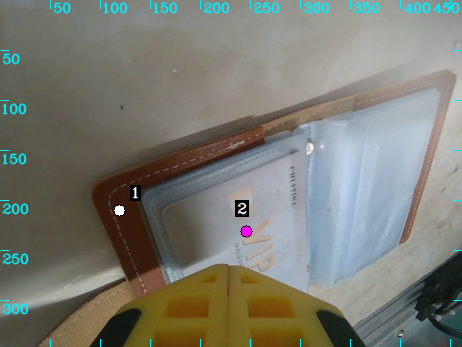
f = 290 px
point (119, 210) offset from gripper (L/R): left by 0.03 m
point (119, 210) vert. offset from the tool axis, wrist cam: up by 0.03 m
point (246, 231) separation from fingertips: 0.02 m
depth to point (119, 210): 0.08 m
